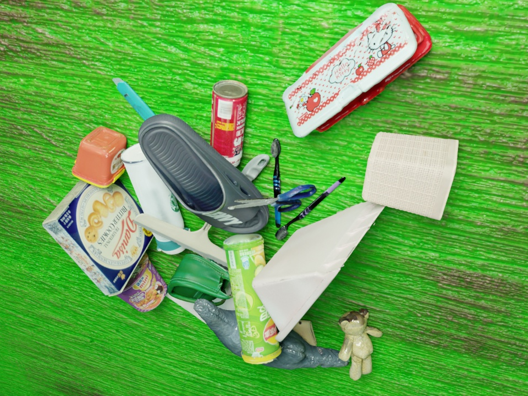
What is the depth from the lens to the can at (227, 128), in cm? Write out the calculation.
Opposite edges: (239, 81), (232, 164)
Physical span across the view ≈ 12.9 cm
Span in pixels = √((239 - 232)² + (164 - 81)²) = 83 px
Focal length ≈ 500 px
Distance = focal length · physical span / span in pixels = 500 · 12.9 / 83 = 77.7 cm
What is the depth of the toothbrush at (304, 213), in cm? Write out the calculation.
Opposite edges: (277, 239), (343, 176)
Physical span across the view ≈ 15.5 cm
Span in pixels = √((343 - 277)² + (239 - 176)²) = 91 px
Distance = focal length · physical span / span in pixels = 500 · 15.5 / 91 = 85.2 cm
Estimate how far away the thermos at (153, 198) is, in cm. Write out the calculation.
Opposite edges: (134, 144), (178, 253)
Physical span across the view ≈ 21.9 cm
Span in pixels = √((178 - 134)² + (253 - 144)²) = 118 px
Distance = focal length · physical span / span in pixels = 500 · 21.9 / 118 = 92.8 cm
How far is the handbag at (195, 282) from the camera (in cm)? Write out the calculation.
Opposite edges: (168, 285), (229, 285)
Physical span across the view ≈ 11.8 cm
Span in pixels = 229 - 168 = 61 px
Distance = focal length · physical span / span in pixels = 500 · 11.8 / 61 = 96.7 cm
